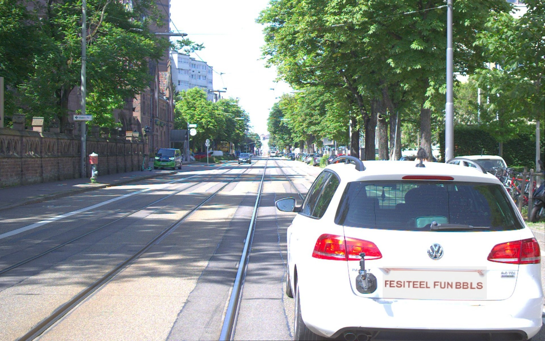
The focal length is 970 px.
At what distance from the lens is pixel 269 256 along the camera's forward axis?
14108 mm

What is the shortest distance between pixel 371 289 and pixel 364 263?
7.0 inches

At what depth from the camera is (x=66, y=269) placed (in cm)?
1250

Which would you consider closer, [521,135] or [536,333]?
[536,333]

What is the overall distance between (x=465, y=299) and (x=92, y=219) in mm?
16949

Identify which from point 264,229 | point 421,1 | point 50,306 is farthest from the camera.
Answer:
point 421,1

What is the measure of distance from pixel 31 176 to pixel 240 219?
19162 mm

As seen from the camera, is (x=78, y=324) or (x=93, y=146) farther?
(x=93, y=146)

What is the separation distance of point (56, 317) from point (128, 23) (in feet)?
180

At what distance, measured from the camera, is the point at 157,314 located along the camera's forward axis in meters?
9.13

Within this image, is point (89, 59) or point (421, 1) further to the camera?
point (89, 59)

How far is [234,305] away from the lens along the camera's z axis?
977cm

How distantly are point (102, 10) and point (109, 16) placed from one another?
33.4 inches

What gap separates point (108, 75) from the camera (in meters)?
55.5

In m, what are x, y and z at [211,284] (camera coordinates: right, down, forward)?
(-0.67, 1.33, 11.12)

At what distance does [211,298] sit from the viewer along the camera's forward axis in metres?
10.2

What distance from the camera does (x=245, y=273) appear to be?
12289 mm

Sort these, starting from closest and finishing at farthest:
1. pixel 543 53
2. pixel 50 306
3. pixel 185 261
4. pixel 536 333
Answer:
pixel 536 333 < pixel 50 306 < pixel 185 261 < pixel 543 53

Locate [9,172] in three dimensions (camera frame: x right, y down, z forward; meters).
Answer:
(-9.61, 0.21, 35.80)

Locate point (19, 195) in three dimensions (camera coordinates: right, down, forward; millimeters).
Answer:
(-8372, 923, 32385)

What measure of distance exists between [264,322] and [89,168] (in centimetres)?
4325

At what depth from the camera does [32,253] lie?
14.5 meters

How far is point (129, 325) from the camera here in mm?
8541
